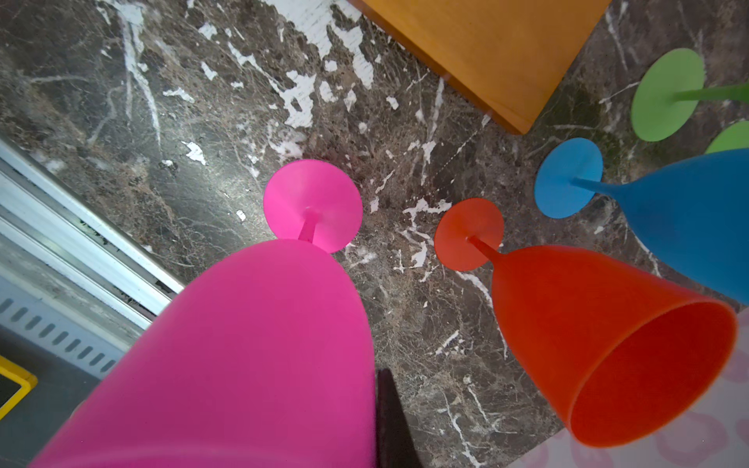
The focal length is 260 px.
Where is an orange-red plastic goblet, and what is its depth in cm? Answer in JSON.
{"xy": [607, 344], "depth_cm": 10.5}
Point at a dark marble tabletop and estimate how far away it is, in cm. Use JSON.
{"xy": [121, 102], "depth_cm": 18.6}
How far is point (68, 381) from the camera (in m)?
0.250
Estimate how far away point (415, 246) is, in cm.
26.4
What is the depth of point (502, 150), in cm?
24.4
